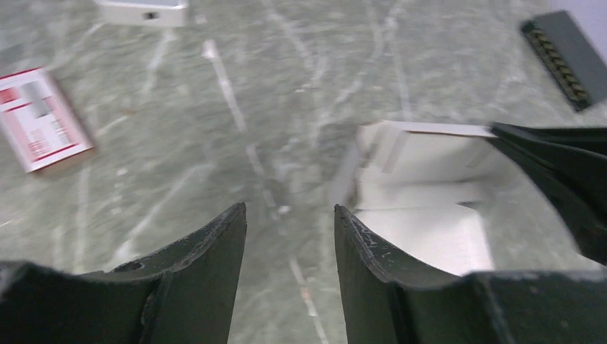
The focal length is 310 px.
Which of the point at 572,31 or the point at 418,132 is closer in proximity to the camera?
the point at 418,132

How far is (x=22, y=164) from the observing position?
21.2cm

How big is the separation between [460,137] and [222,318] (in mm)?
225

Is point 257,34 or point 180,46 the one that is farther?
point 257,34

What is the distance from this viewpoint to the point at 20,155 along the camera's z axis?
0.21m

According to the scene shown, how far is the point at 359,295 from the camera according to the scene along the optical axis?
3.20 inches

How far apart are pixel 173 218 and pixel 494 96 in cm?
41.4

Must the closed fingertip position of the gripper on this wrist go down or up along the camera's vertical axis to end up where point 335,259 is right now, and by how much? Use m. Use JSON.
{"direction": "down", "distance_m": 0.054}

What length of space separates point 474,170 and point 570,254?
0.17 metres

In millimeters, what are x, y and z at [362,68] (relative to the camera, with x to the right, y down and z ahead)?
(67, -118, 345)

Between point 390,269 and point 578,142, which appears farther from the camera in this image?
point 578,142

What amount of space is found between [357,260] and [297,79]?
25.6 cm

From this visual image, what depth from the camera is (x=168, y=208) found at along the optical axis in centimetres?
23.3

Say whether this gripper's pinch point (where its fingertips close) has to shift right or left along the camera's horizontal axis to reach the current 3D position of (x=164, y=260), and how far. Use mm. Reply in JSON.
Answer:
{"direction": "left", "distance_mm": 30}

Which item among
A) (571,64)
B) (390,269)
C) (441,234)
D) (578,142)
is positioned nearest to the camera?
(390,269)

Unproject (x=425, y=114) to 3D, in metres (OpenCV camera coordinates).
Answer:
(0.141, -0.068, 0.353)

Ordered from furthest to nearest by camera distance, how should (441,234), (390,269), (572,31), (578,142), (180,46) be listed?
(572,31)
(441,234)
(180,46)
(578,142)
(390,269)

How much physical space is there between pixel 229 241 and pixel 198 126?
0.575 ft

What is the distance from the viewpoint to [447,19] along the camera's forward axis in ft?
1.41

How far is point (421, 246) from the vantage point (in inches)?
11.52

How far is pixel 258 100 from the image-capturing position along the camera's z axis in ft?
0.95

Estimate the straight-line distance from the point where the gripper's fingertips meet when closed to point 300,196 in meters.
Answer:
0.12

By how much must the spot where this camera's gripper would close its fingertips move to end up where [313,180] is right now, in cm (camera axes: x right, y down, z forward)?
(1.6, -1.2, 13.1)

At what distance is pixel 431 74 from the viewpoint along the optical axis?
0.38 m

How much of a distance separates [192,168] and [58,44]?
14.8cm

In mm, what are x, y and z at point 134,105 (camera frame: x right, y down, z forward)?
(-138, -56, 251)

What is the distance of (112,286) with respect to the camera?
0.04m
